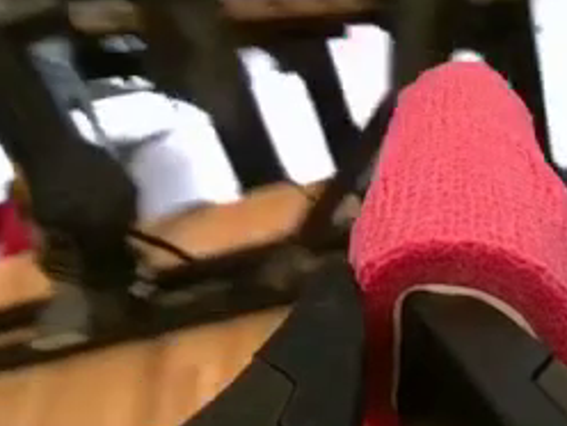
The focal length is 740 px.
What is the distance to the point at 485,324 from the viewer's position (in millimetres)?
84

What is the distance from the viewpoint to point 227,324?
2.113ft

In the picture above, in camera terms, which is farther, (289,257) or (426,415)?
(289,257)

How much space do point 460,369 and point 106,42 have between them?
251mm

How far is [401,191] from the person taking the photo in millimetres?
113

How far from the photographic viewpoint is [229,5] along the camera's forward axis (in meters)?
0.281

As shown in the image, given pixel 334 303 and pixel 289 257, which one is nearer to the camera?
pixel 334 303

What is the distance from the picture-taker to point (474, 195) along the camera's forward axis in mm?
105

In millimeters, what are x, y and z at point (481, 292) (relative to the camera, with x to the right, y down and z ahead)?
(26, 10, 96)

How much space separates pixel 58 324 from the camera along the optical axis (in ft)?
2.250

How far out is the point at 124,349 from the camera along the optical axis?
0.660 m

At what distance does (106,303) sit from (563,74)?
1.837 m

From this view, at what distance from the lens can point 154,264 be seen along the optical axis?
2.246 feet

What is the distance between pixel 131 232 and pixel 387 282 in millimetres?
543

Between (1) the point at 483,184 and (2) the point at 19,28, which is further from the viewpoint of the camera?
(2) the point at 19,28

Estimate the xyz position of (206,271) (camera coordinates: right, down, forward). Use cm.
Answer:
(-7.0, 5.3, 68.0)

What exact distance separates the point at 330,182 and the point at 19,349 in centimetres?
33.7

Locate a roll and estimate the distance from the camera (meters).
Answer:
(474, 207), 0.103 meters
